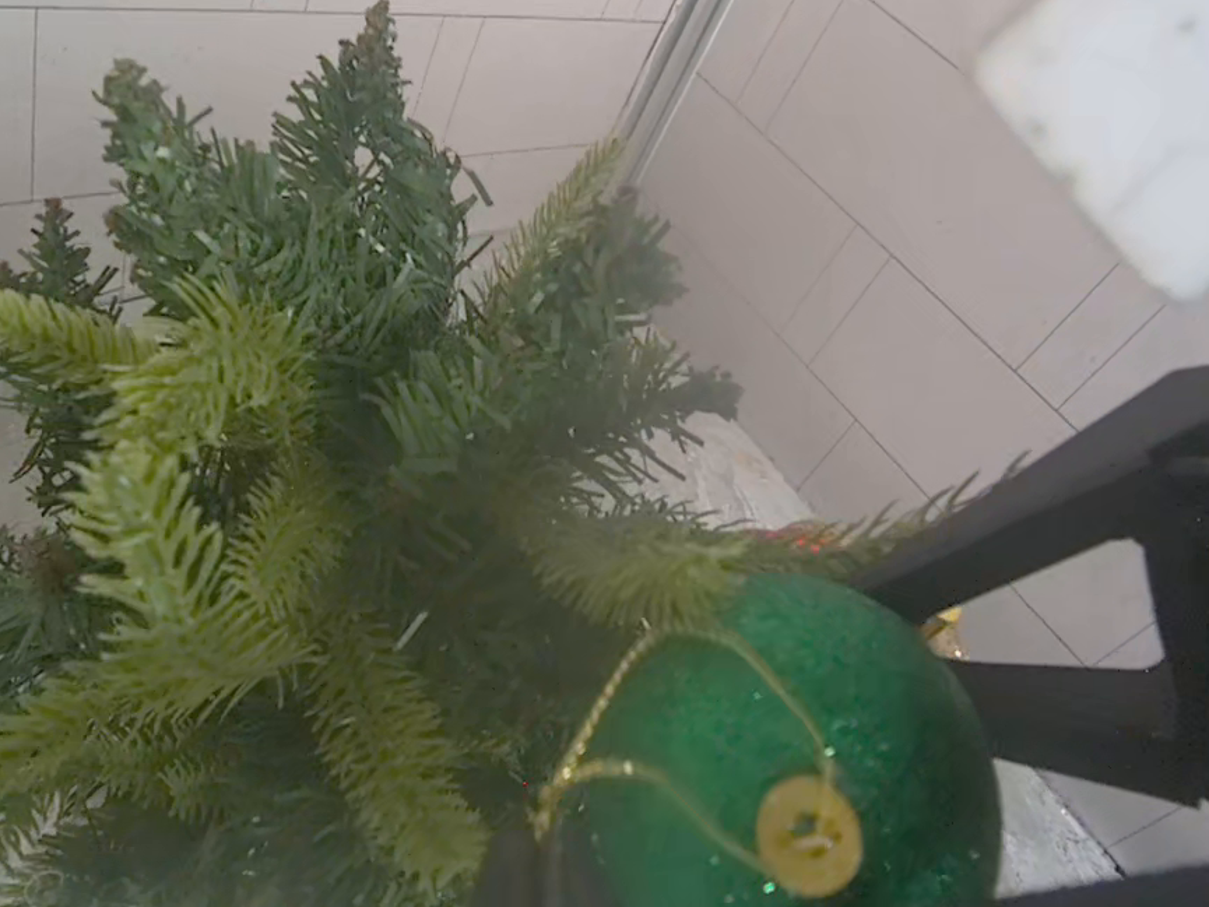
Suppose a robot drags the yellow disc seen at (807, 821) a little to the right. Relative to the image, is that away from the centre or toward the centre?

away from the centre

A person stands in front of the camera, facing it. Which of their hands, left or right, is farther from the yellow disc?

right

